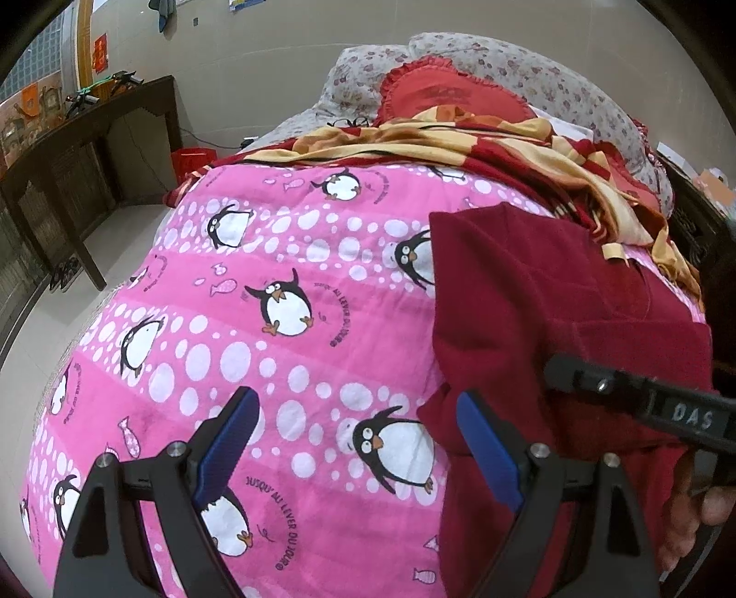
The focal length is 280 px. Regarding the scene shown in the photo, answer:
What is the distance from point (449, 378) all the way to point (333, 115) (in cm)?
83.1

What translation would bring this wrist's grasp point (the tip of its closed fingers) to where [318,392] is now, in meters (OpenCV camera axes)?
(-0.021, 0.010, 0.027)

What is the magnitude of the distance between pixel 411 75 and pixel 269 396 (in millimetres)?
786

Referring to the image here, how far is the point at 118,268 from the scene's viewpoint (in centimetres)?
104.1

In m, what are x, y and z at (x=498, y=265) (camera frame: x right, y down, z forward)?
(0.093, -0.032, 0.165)

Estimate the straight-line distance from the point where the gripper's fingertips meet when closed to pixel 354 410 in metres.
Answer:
0.033

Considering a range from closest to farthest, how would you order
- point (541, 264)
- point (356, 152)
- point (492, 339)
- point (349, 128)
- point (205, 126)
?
point (492, 339)
point (541, 264)
point (356, 152)
point (349, 128)
point (205, 126)

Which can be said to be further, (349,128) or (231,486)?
(349,128)

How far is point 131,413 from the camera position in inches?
4.90

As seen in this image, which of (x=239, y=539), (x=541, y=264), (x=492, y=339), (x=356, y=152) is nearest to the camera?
(x=239, y=539)

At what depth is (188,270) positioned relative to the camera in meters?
0.211

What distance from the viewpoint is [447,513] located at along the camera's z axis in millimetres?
123

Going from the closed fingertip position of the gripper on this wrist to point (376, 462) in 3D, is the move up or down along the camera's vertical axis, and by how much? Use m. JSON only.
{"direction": "down", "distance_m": 0.048}

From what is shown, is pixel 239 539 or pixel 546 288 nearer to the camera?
pixel 239 539

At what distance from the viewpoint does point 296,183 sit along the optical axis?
0.248 metres

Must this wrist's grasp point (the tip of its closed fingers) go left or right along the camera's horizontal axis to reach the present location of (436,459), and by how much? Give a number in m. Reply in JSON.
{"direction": "right", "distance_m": 0.048}

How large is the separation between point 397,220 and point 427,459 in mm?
177

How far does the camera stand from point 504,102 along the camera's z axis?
0.429m

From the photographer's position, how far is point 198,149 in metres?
1.085

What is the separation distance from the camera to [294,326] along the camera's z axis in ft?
0.576

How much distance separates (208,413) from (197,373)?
0.025 meters

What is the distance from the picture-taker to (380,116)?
0.591 m

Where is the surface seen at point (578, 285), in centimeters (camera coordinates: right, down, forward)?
(18.3, -2.4, 17.7)

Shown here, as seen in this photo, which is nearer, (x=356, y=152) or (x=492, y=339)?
(x=492, y=339)

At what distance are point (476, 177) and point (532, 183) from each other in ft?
0.246

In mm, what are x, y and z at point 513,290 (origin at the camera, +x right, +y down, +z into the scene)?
(104, -16, 165)

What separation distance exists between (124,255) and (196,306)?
58.23 inches
